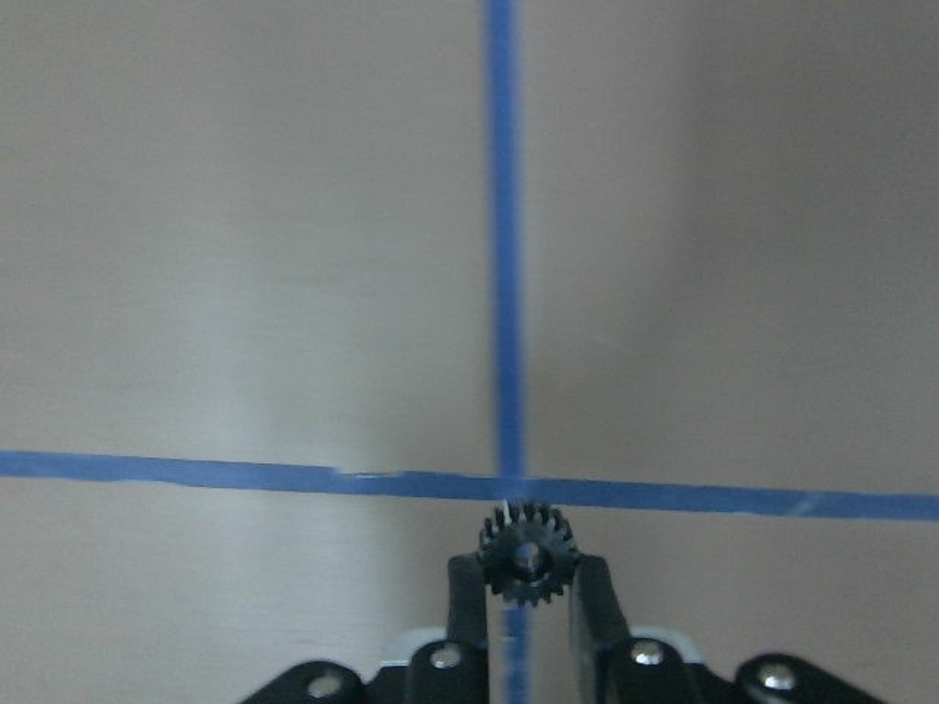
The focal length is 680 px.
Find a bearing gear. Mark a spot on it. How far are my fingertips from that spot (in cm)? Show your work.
Where the fingertips would meet: at (526, 598), depth ≈ 16.0 cm
Bearing gear: at (530, 556), depth ≈ 16.1 cm
Ahead = object depth - fingertip depth = 16.1 - 16.0 = 0.1 cm
Right of the fingertips ≈ 0.1 cm
Down from the fingertips ≈ -0.9 cm
Straight-line distance = sqrt(ahead^2 + right^2 + down^2) = sqrt(0.1^2 + 0.1^2 + (-0.9)^2) = 0.9 cm
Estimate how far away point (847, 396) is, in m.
0.241
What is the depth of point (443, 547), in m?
0.257
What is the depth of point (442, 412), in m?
0.248
